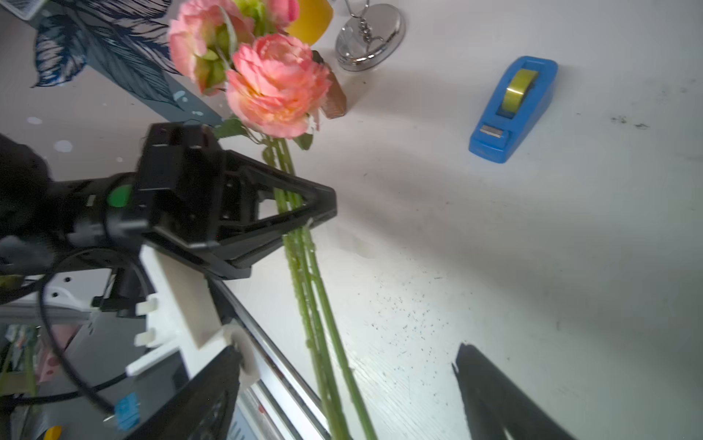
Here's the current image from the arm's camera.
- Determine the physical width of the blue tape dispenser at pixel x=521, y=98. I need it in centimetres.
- 6.2 centimetres or so.
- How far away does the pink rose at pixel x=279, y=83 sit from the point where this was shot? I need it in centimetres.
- 16.1 centimetres, roughly.
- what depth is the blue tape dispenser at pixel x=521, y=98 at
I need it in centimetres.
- It's 29.2 centimetres away.
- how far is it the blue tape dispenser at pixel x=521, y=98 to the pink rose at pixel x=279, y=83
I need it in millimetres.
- I get 287 millimetres.
